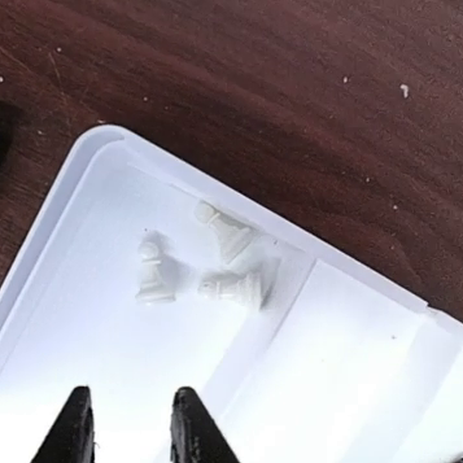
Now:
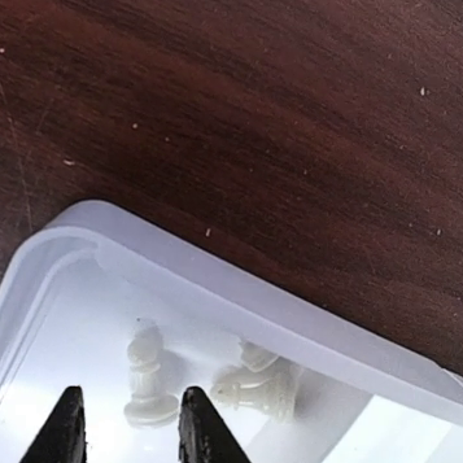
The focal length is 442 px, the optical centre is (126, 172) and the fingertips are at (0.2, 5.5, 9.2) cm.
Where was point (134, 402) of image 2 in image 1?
[141, 288]
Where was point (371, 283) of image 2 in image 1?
[316, 214]
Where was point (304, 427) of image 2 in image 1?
[266, 318]
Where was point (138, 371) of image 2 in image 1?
[144, 262]
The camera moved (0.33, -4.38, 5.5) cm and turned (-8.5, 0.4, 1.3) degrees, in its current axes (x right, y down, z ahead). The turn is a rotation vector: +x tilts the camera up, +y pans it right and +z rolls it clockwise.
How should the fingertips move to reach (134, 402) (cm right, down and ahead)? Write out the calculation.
Same point in image 1: (141, 288)
Lens distortion: too large to triangulate
Estimated depth ≈ 11.9 cm
Right of the camera ≈ 0.2 cm
Down from the camera ≈ 6.8 cm
From the fingertips = (right, down, depth) - fingertips = (0.2, 6.8, 11.9) - (0.2, 5.5, 9.2) = (0.0, 1.3, 2.7) cm
Between the fingers? no
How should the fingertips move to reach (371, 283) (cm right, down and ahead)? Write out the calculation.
Same point in image 1: (316, 214)
Lens distortion: too large to triangulate
Estimated depth ≈ 11.7 cm
Right of the camera ≈ 7.5 cm
Down from the camera ≈ 3.4 cm
From the fingertips = (right, down, depth) - fingertips = (7.5, 3.4, 11.7) - (0.2, 5.5, 9.2) = (7.3, -2.1, 2.5) cm
Between the fingers? no
